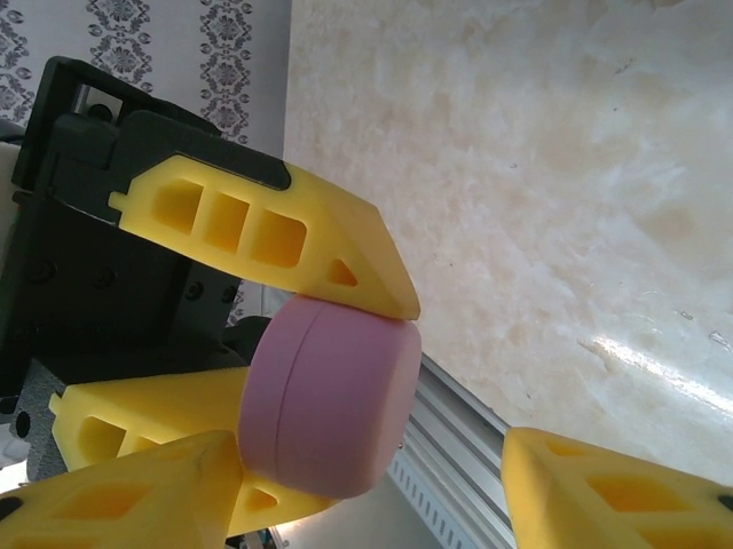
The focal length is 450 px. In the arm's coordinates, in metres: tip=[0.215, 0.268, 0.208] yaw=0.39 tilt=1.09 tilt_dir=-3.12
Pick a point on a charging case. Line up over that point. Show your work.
Charging case: pixel (331, 402)
Where the gripper would land: (369, 449)
Error right in the image ≈ 0.010 m (measured parallel to the ground, though from here the point appears left of the landing spot)
Error up in the image ≈ 0.016 m
Image right, in the arm's axes = (cos(yaw), sin(yaw)) = (cos(0.39), sin(0.39)) = (0.925, 0.380)
Image up, in the arm's axes = (-sin(yaw), cos(yaw)) = (-0.380, 0.925)
Move = error right × image right + error up × image up = 0.010 × (0.925, 0.380) + 0.016 × (-0.380, 0.925) = (0.003, 0.019) m
Goal = tip + move = (0.215, 0.268) + (0.003, 0.019) = (0.218, 0.287) m
Distance to move = √(0.003² + 0.019²) = 0.019 m
Lined up already (within 0.02 m)? 0.019 < 0.02, so yes
